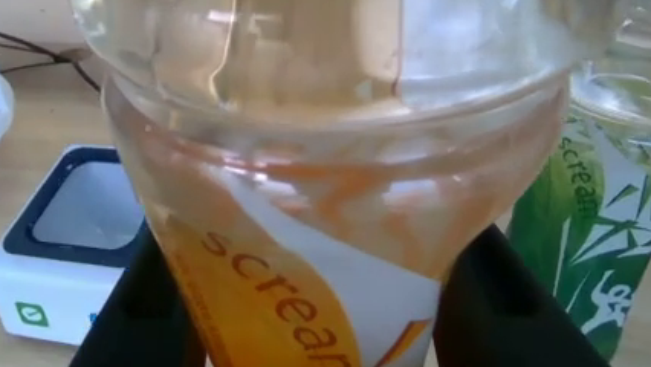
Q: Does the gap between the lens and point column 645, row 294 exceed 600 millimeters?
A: No
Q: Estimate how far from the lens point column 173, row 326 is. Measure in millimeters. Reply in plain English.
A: The camera is separated from point column 173, row 326 by 79 millimeters.
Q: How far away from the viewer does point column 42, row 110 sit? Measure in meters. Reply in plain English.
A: The camera is separated from point column 42, row 110 by 0.514 meters.
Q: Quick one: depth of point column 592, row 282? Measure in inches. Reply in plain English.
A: The z-distance from the camera to point column 592, row 282 is 8.4 inches.
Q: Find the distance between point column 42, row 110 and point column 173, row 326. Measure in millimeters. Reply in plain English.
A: Measured point to point, point column 42, row 110 and point column 173, row 326 are 528 millimeters apart.
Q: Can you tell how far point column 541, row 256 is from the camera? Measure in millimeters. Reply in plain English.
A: Point column 541, row 256 lies at roughly 218 millimeters from the camera.
